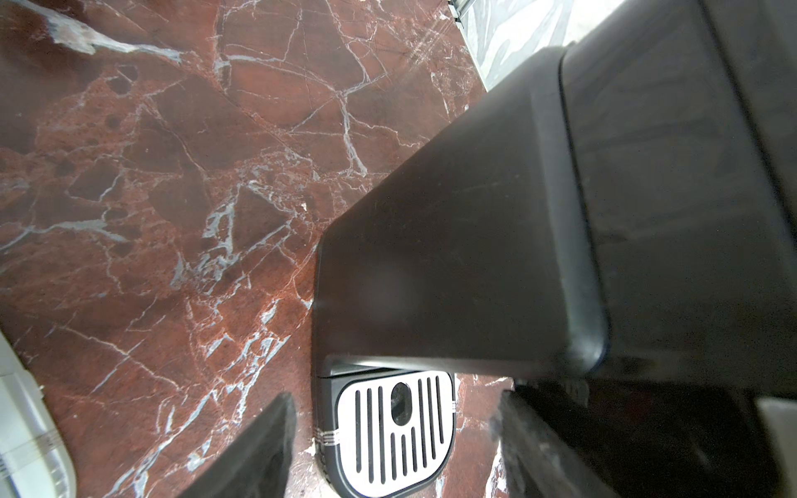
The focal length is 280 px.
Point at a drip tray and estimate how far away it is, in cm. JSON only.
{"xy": [386, 447], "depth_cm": 17.3}
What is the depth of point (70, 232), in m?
0.155
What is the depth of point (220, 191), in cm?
20.0
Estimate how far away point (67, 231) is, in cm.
15.4
